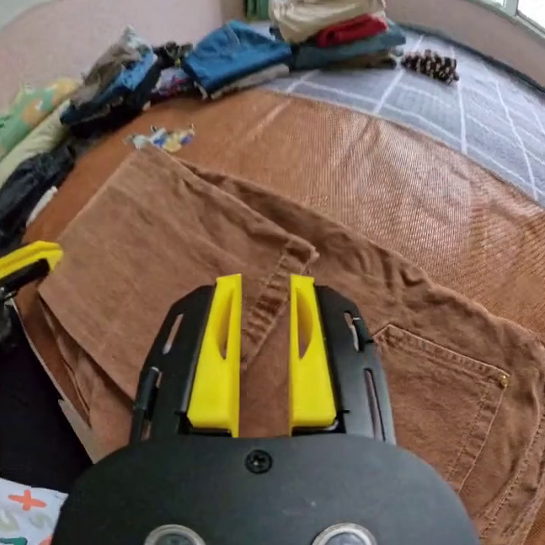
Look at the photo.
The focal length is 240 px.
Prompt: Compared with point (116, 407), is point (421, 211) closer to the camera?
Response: no

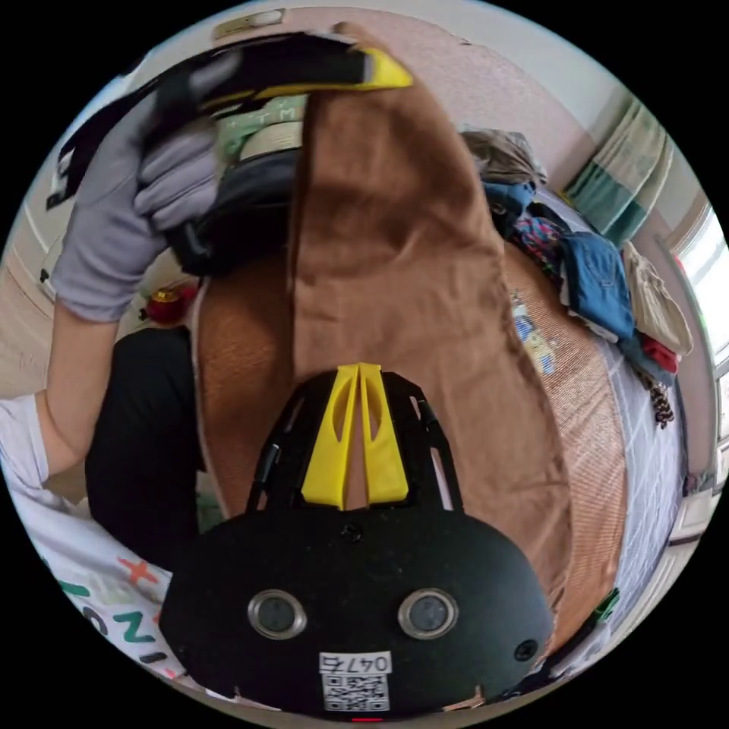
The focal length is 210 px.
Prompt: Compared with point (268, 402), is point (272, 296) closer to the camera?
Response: no

